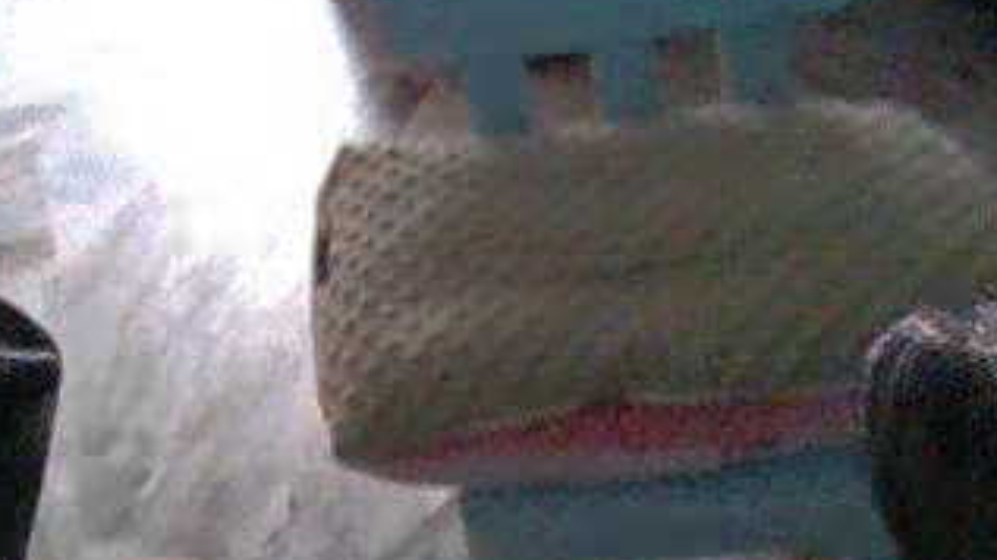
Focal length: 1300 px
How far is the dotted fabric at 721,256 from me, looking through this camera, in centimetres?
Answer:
It's 76.2 cm away.
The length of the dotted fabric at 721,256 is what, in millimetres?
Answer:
Around 415 mm, longest side.
